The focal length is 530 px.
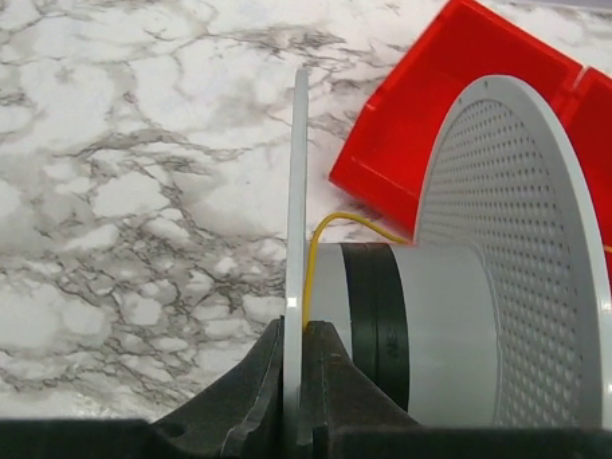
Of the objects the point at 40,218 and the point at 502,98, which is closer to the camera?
the point at 502,98

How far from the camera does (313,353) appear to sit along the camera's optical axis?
11.2 cm

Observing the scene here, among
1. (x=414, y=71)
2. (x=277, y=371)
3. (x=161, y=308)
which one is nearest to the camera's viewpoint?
(x=277, y=371)

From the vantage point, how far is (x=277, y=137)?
0.462 metres

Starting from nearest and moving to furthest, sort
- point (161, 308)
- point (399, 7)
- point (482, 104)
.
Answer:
1. point (482, 104)
2. point (161, 308)
3. point (399, 7)

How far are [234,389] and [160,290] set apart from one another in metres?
0.325

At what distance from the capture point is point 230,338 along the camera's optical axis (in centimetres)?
38.9

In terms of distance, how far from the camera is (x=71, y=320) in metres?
0.388

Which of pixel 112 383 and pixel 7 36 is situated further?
pixel 7 36

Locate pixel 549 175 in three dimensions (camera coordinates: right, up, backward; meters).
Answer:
(0.061, 0.014, -0.130)

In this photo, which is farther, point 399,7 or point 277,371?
point 399,7

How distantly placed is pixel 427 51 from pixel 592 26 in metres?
0.242

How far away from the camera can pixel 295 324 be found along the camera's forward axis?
0.342 feet

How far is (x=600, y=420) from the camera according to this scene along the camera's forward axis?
102 mm

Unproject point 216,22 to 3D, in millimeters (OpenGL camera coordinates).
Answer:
(-83, 193, -509)

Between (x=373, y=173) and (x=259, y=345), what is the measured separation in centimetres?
29.7

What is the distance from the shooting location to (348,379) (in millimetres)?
96

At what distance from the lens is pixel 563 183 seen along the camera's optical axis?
4.86 inches

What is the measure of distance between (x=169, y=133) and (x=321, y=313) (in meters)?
0.337

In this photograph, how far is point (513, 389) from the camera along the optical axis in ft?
0.472

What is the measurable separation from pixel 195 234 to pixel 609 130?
1.147 feet

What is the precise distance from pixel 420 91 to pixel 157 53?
239 millimetres

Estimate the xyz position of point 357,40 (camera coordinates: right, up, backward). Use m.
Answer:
(0.049, 0.178, -0.511)
